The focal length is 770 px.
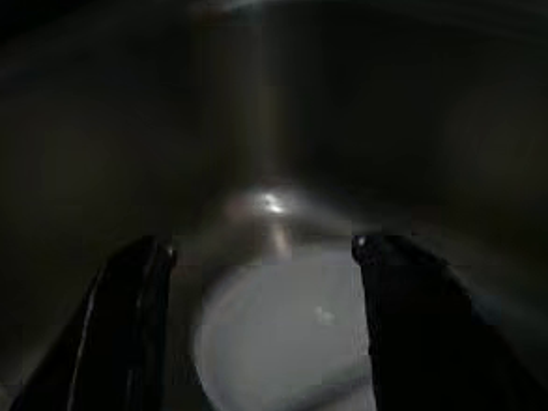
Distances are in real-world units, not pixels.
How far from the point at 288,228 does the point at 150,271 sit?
1.534 ft

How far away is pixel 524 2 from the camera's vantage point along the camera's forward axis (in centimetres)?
43.6

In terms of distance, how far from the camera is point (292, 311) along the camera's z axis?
488 millimetres

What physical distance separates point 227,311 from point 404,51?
0.199 metres

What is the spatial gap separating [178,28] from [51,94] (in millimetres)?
101

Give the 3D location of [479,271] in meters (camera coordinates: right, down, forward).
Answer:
(0.133, 0.042, 0.512)

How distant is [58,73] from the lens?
445 millimetres

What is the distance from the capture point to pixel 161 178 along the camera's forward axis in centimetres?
51.8

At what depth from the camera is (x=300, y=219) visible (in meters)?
0.567

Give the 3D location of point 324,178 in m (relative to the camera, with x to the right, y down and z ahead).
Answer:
(0.037, -0.021, 0.567)

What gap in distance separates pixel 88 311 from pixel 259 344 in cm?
38.7

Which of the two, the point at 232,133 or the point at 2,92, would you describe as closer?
the point at 2,92

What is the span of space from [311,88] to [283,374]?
0.663ft

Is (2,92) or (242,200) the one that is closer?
(2,92)

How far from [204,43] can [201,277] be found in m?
0.160

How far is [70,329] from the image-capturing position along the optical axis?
3.30 inches

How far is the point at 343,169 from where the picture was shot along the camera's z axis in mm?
558

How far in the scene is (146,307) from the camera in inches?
3.53

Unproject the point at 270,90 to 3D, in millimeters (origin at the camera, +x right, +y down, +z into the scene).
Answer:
(-3, -83, 548)

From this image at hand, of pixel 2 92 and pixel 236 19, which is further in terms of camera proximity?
pixel 236 19

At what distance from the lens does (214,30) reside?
0.516 meters
